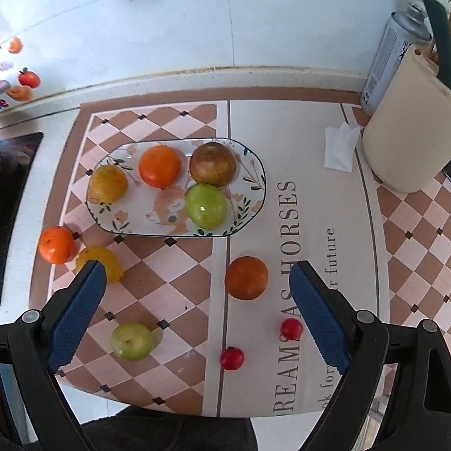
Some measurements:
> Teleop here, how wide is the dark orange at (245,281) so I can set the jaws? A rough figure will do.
around 52 millimetres
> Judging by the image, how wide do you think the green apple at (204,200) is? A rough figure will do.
around 54 millimetres
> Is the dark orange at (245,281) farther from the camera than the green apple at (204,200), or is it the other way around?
the green apple
